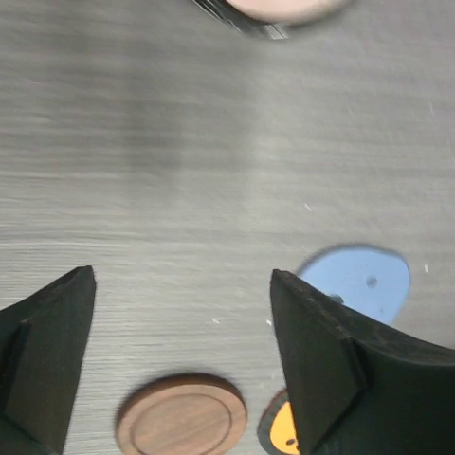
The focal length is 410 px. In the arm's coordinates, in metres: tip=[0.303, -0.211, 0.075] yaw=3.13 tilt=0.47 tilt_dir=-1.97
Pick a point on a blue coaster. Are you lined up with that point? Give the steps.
Blue coaster: at (357, 274)
Spot straight below the gripper: (157, 210)
Error right in the picture: about 0.120 m
Error up in the picture: about -0.050 m
Picture right, in the arm's axes = (cos(yaw), sin(yaw)) = (cos(3.13), sin(3.13)) = (-1.000, 0.012)
Picture up, in the arm's axes = (-sin(yaw), cos(yaw)) = (-0.012, -1.000)
Move = error right * picture right + error up * picture up = 0.120 * (-1.000, 0.012) + (-0.050) * (-0.012, -1.000) = (-0.119, 0.051) m
New position = tip + move = (0.303, -0.211) + (-0.119, 0.051) = (0.184, -0.160) m
Length of the move = sqrt((-0.119)^2 + 0.051^2) = 0.129 m
Lined up (within 0.02 m)? 0.129 >= 0.02, so no
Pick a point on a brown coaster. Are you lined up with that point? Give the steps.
Brown coaster: at (184, 416)
Spot straight below the gripper: (157, 210)
Error right in the picture: about 0.013 m
Error up in the picture: about -0.149 m
Picture right, in the arm's axes = (cos(yaw), sin(yaw)) = (cos(3.13), sin(3.13)) = (-1.000, 0.012)
Picture up, in the arm's axes = (-sin(yaw), cos(yaw)) = (-0.012, -1.000)
Move = error right * picture right + error up * picture up = 0.013 * (-1.000, 0.012) + (-0.149) * (-0.012, -1.000) = (-0.011, 0.149) m
New position = tip + move = (0.303, -0.211) + (-0.011, 0.149) = (0.292, -0.062) m
Length of the move = sqrt((-0.011)^2 + 0.149^2) = 0.149 m
Lined up (within 0.02 m)? 0.149 >= 0.02, so no
